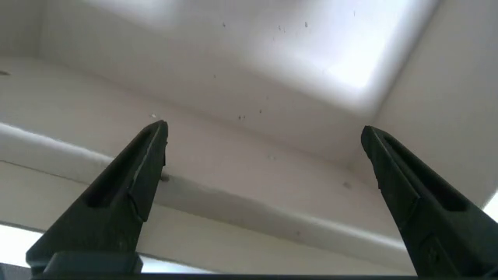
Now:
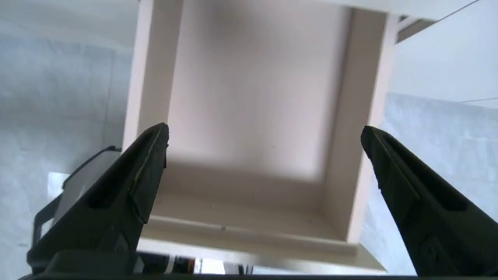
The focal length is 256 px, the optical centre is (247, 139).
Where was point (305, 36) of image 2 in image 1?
out of view
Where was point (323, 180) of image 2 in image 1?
[342, 149]
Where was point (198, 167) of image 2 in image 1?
[117, 77]
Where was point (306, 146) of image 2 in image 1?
[334, 85]
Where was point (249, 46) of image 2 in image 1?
out of view
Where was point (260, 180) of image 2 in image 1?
[236, 127]
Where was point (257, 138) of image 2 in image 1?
[249, 46]
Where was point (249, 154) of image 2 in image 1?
[227, 74]
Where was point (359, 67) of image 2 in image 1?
out of view
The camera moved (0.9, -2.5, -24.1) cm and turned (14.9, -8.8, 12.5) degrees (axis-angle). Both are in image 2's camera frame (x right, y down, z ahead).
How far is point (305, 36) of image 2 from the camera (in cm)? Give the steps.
Same point in image 1: out of view, so can't triangulate
Estimated depth ≈ 48.1 cm
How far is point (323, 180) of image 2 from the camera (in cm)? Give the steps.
Same point in image 1: (342, 149)
Lens distortion: small
Corrected for the turn = (342, 149) rotated by (-14.9, 8.8, -12.5) degrees = (402, 193)
Parallax in x = 402 - 323 = 79 px
Pixels from centre = 402 - 247 = 155 px
Depth = (focal length × move right - pixels from centre × move ahead) / parallax = (256 × 0.9 - 155 × (-24.1)) / 79 = (230.4 - (-3735.5)) / 79 = 3965.9 / 79 = 50.2 cm
